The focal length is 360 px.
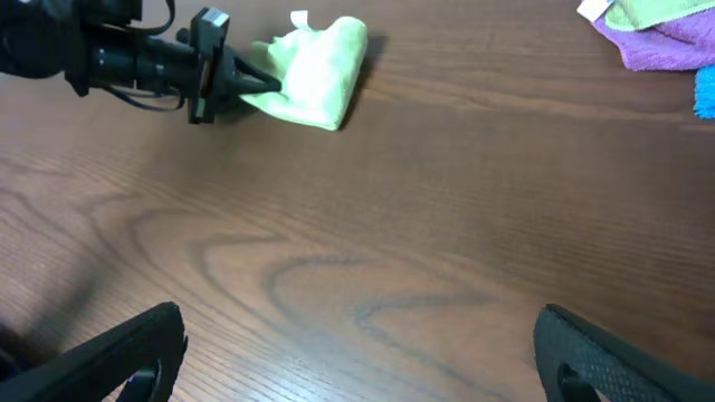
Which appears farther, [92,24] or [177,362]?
[92,24]

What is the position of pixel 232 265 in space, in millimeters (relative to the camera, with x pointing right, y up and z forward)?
(-121, -66, 361)

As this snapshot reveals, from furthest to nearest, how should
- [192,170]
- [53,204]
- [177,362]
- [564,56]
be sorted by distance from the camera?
[53,204] > [192,170] > [564,56] > [177,362]

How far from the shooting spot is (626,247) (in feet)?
0.877

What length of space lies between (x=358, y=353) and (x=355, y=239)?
98mm

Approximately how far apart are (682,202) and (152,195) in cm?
52.0

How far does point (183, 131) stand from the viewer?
1.561ft

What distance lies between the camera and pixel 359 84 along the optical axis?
422 mm

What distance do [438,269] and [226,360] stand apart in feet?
0.663

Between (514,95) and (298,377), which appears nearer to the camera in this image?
(298,377)

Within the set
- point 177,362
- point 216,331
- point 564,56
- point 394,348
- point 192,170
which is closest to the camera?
point 177,362

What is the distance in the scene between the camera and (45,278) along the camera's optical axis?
0.429 meters

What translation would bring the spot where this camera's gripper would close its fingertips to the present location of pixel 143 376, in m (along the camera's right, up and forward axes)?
(-0.049, -0.006, -0.012)

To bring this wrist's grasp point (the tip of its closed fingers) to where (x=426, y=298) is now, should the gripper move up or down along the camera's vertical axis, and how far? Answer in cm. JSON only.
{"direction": "down", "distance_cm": 4.5}

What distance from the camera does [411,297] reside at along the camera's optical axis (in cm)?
29.7

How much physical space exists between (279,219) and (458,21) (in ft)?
1.003

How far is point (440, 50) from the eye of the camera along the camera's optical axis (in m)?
0.409

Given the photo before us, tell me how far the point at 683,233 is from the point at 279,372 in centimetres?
32.6

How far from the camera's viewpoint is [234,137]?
1.450ft

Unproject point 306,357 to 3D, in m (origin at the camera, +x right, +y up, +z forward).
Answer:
(-0.039, -0.131, 0.299)

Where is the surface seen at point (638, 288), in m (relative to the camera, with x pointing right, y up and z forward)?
(0.201, -0.063, 0.254)

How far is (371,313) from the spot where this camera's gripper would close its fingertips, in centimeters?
21.4

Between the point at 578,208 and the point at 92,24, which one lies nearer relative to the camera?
the point at 578,208

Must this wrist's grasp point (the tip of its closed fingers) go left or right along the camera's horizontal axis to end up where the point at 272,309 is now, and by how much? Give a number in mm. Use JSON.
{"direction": "left", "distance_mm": 74}

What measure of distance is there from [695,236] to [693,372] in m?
0.094

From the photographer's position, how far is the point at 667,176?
281mm

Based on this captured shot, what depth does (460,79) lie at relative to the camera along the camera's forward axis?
38.2cm
